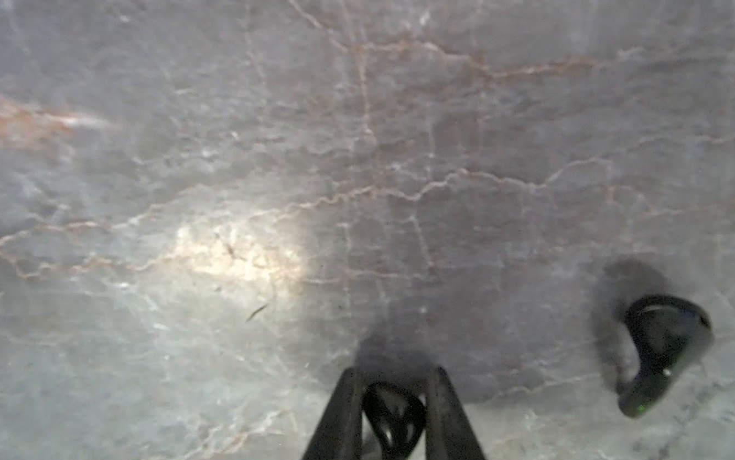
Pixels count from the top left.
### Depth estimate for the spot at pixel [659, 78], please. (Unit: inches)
2.7 in

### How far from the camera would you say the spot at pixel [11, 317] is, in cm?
10.6 cm

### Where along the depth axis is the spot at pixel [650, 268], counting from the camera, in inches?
3.3 in

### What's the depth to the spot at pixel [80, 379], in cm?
11.2 cm

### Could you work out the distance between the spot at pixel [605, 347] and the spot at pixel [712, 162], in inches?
1.9 in

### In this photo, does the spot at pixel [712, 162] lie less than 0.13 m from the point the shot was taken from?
yes

